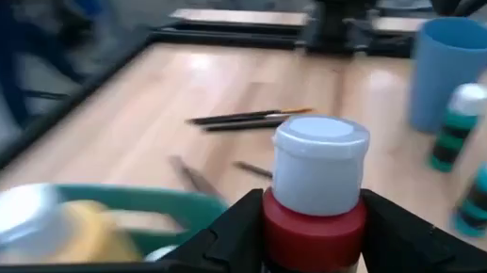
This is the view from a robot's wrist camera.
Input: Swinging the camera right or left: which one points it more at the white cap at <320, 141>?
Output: right
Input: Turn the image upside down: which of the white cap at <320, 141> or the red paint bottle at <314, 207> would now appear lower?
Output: the white cap
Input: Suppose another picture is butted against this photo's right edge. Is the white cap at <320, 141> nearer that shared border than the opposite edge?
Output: yes
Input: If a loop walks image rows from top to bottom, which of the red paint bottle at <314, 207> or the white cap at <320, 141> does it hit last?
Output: the red paint bottle
